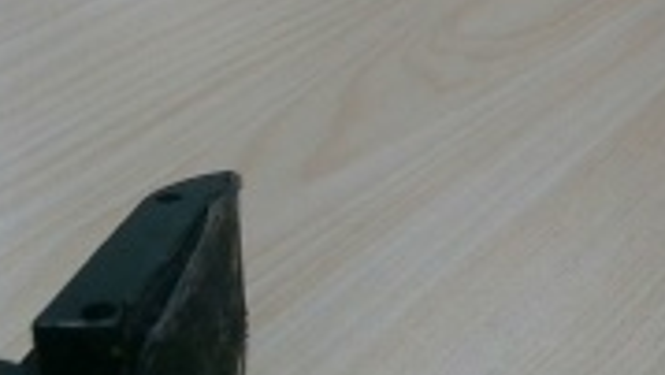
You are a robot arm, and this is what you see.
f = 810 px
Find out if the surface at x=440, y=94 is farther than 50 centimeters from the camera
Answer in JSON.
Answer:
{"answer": false}
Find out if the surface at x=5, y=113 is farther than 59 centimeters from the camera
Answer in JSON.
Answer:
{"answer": false}
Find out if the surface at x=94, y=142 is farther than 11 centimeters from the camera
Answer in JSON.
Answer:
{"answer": true}
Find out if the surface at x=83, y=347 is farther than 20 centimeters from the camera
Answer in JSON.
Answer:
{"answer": false}
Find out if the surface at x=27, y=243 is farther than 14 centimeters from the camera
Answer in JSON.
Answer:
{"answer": true}
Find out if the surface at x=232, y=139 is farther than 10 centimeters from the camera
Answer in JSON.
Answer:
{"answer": true}
